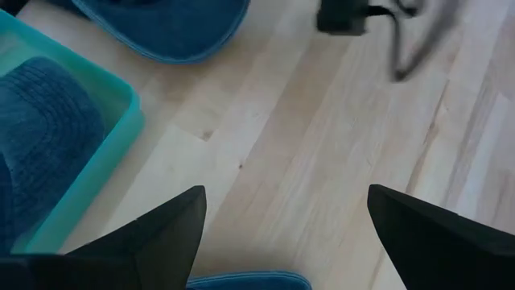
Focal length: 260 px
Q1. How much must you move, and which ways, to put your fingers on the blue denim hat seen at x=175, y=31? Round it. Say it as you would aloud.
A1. left eleven centimetres; up eight centimetres; forward twenty-two centimetres

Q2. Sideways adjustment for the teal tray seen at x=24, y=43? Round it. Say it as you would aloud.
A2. left twenty-six centimetres

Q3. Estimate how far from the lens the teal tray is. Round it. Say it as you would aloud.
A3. twenty-seven centimetres

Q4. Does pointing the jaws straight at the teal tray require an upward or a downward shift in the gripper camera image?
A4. up

